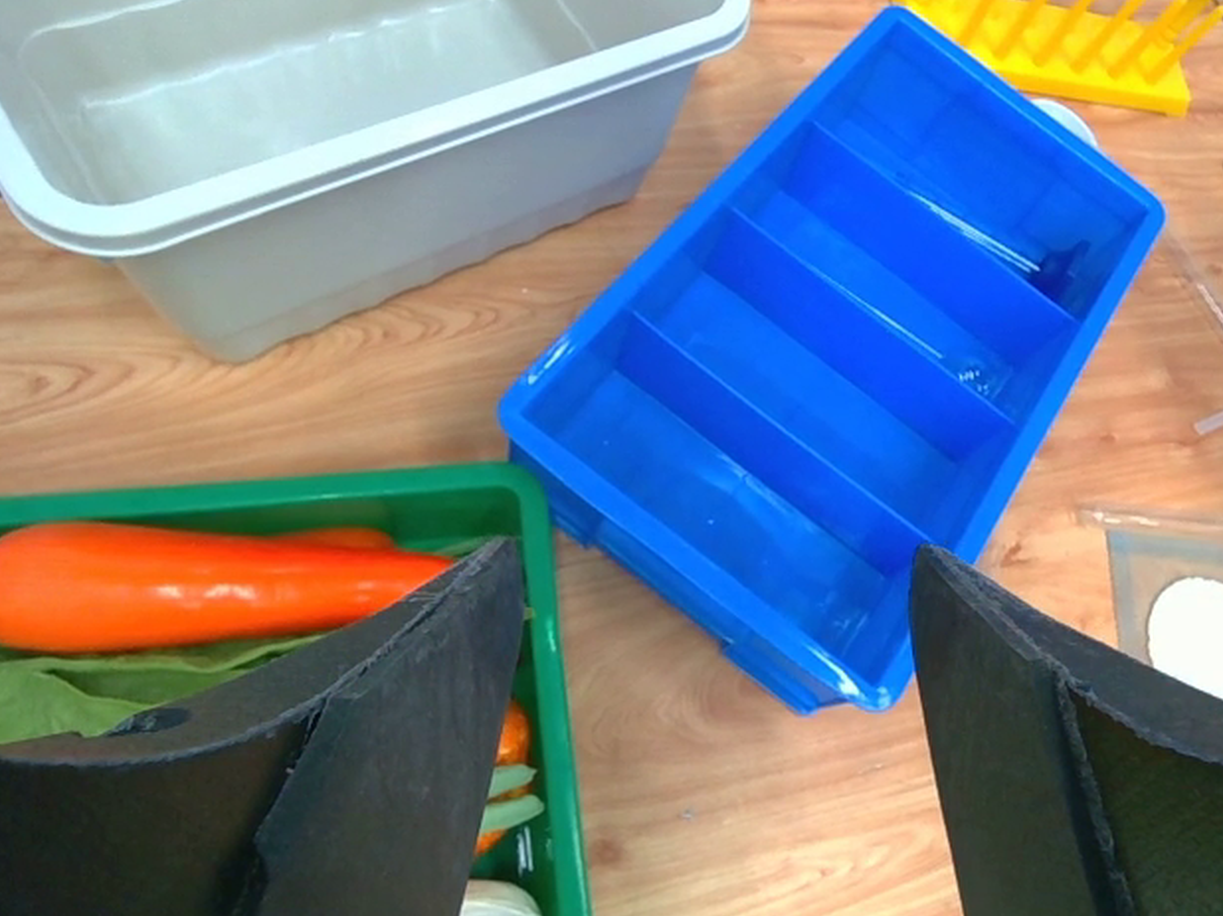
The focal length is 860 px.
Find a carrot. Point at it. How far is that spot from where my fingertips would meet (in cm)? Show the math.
Where the fingertips would meet: pixel (713, 557), depth ≈ 14.9 cm
Carrot: pixel (86, 586), depth ≈ 28.3 cm
Ahead = object depth − fingertip depth = 28.3 − 14.9 = 13.4 cm
Right of the fingertips ≈ -21.1 cm
Down from the fingertips ≈ 2.6 cm
Straight-line distance = √(ahead² + right² + down²) = √(13.4² + (-21.1)² + 2.6²) = 25.1 cm
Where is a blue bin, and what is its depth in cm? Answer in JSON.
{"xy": [721, 458], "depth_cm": 44.2}
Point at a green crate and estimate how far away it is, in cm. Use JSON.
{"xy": [442, 507], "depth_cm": 36.1}
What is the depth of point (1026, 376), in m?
0.475
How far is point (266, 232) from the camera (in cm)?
31.0
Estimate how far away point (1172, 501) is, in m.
0.516
